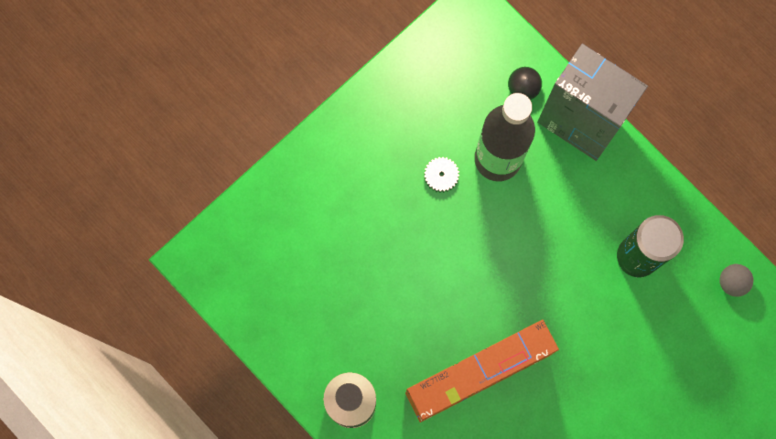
Prompt: distance from camera to the box at (481, 370)?
A) 2.27 m
B) 1.45 m
Response: B) 1.45 m

Prompt: distance from the bottle at (350, 400) to the gear at (438, 180)?
A) 0.32 m
B) 0.48 m
Response: A) 0.32 m

Prompt: Depth estimate for the spot at (665, 417), please.
A) 0.32 m
B) 1.54 m
C) 0.70 m
Response: B) 1.54 m

Prompt: Distance of the spot at (92, 17) from the lens?
A) 4.29 m
B) 1.19 m
C) 0.63 m
D) 2.26 m
Response: D) 2.26 m

Prompt: Give me the depth of the bottle at (350, 400).
A) 2.82 m
B) 0.69 m
C) 0.34 m
D) 1.39 m
Response: D) 1.39 m

